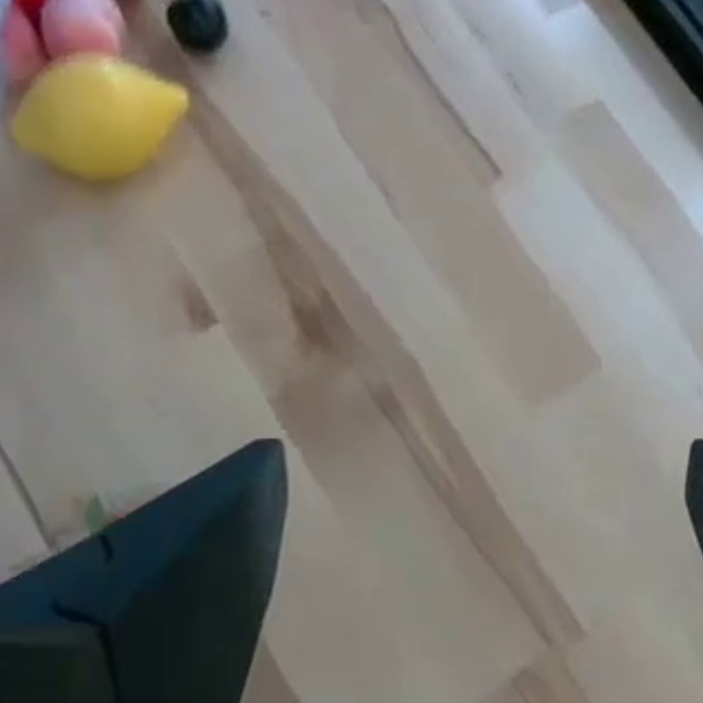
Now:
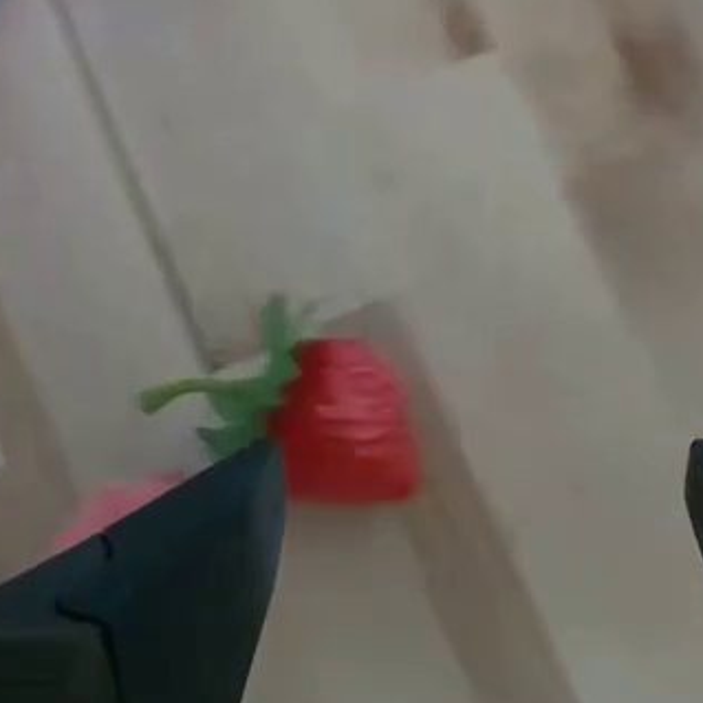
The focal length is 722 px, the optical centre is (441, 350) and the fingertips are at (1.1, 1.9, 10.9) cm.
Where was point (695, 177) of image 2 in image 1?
[346, 384]
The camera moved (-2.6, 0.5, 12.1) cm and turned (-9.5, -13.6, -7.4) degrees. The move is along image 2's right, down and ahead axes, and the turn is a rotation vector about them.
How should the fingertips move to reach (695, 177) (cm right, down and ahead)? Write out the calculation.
Match in image 1: (346, 384)
Lens distortion: small
Corrected for the turn = (346, 384) rotated by (9.5, 13.6, 7.4) degrees = (522, 262)
Parallax in x = 522 - 695 = -173 px
Pixels from centre = 522 - 441 = 81 px
Depth = (focal length × move right - pixels from centre × move ahead) / parallax = (722 × (-2.6) - 81 × 12.1) / (-173) = (-1877.2 - 980.1) / (-173) = -2857.3 / (-173) = 16.5 cm
Right of the camera = (x - centre x) × depth / focal length = (695 - 441) × 16.5 / 722 = 5.8 cm
Down from the camera = (y - centre y) × depth / focal length = (177 - 350) × 16.5 / 722 = -4.0 cm
From the fingertips = (right, down, depth) - fingertips = (5.8, -4.0, 16.5) - (1.1, 1.9, 10.9) = (4.7, -5.9, 5.6) cm
Between the fingers? no
